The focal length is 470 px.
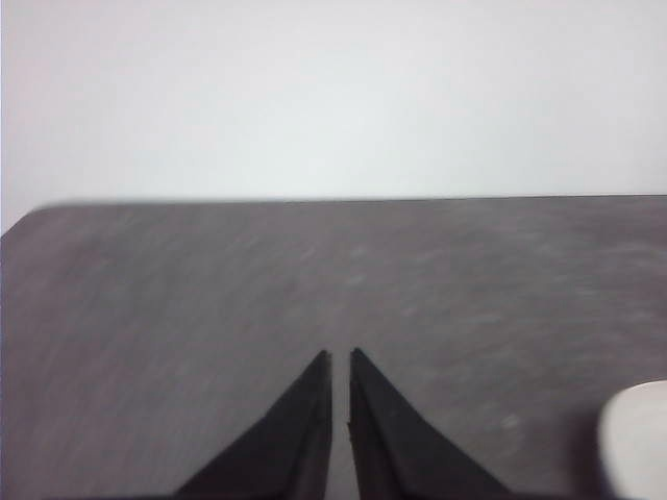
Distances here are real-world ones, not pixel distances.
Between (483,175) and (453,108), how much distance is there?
13.2 cm

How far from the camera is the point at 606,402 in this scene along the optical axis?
0.38 meters

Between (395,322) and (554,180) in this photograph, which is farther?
(554,180)

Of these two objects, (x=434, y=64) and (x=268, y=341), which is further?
(x=434, y=64)

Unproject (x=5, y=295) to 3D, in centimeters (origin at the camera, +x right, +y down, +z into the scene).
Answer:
(-33.6, 4.5, 47.5)

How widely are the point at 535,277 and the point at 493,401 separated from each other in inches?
9.40

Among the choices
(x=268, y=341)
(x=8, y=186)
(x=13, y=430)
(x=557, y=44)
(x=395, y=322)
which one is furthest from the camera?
(x=557, y=44)

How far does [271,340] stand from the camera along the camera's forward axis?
0.43 meters

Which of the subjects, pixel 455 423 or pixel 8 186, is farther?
pixel 8 186

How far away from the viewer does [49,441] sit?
0.32 metres

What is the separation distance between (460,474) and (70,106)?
721mm

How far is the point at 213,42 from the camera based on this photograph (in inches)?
25.18

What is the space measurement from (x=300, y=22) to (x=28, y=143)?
406 mm

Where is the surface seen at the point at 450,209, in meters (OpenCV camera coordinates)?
(0.175, -0.065, 0.758)

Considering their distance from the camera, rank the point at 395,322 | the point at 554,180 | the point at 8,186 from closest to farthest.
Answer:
1. the point at 395,322
2. the point at 8,186
3. the point at 554,180

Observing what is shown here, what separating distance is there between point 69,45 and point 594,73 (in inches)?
30.39

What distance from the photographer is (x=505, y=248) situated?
63.7 cm

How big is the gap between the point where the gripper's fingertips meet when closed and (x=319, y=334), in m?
0.32

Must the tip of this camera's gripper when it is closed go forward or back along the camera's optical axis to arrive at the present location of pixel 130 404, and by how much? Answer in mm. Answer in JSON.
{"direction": "forward", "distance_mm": 231}

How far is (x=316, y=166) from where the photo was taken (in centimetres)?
74.4

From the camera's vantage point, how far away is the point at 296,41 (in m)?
0.66

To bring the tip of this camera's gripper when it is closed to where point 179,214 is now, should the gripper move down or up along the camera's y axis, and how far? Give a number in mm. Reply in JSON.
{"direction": "up", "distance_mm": 83}

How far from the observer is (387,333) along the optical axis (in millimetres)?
450

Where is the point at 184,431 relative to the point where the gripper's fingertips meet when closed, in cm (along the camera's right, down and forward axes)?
(-11.1, 9.8, 21.1)

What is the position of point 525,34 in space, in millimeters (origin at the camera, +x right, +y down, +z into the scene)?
(277, -325, 716)

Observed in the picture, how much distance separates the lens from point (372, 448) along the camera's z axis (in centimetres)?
8.7

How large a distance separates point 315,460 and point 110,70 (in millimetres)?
676
